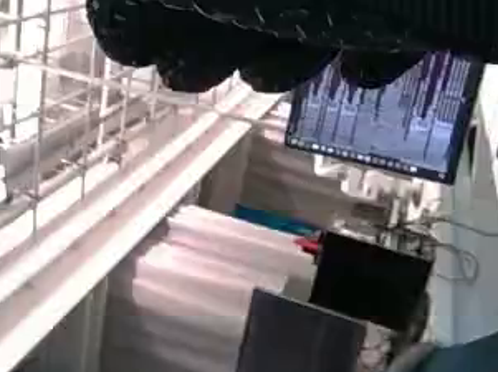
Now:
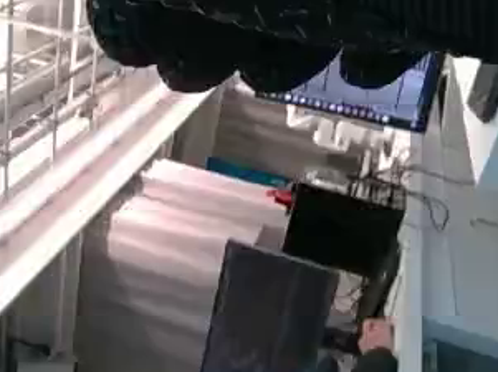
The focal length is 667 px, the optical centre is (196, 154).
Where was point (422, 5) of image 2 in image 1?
on the gripper
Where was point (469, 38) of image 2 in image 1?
on the gripper
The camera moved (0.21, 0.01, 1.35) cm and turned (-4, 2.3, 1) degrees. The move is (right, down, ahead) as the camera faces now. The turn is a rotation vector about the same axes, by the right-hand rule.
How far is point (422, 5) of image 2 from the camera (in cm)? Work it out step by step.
Same point in image 1: it moves with the camera, so can't triangulate
Estimated depth ≈ 5.8 cm
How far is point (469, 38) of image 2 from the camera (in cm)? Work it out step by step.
Same point in image 1: it moves with the camera, so can't triangulate
Estimated depth ≈ 5.8 cm
